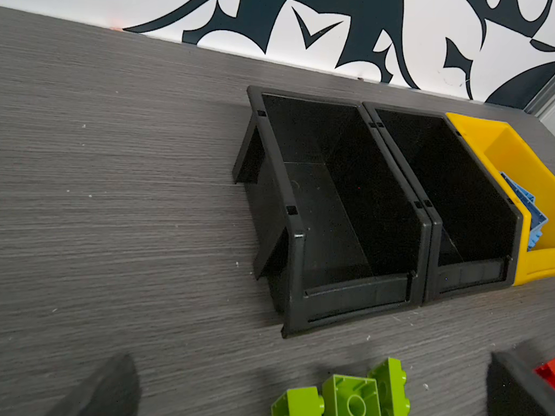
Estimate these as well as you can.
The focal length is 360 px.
Input: Pixel (237, 220) or pixel (211, 41), which one's closer? Reply in plain English.
Output: The nearer one is pixel (237, 220).
Input: What's the distance from my viewpoint to pixel (67, 257)? Reply in plain English.
Output: Pixel (67, 257) sits about 0.255 m away.
Input: Farther one, pixel (333, 403) or pixel (293, 42)? Reply in plain English.
Output: It's pixel (293, 42).
Input: So how far away from us is pixel (315, 352) in this picture? Reply in plain English.
Output: It's 0.270 m away.
Input: Taking depth into account, what's the distance between pixel (26, 129) and pixel (67, 257)? Reply in plain English.
Output: That's roughly 0.122 m.
Input: is the camera less than 0.2 m away from pixel (26, 129)
Output: No
Input: What is the distance between pixel (333, 403) and pixel (293, 42), measured point to point? Reply in plain English.
Output: Somewhere around 0.475 m.
